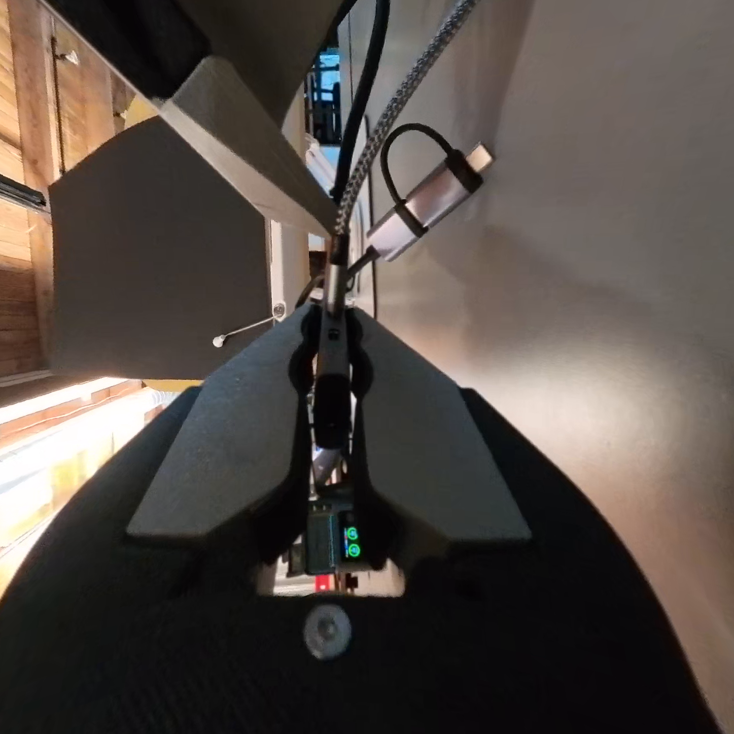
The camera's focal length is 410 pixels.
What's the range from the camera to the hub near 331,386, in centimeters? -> 9.5
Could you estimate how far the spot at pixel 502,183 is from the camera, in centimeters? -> 13.7
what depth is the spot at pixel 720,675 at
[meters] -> 0.077
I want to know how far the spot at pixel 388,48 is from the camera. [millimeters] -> 286
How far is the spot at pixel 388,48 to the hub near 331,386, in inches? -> 12.0
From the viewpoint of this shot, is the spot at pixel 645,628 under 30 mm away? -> No
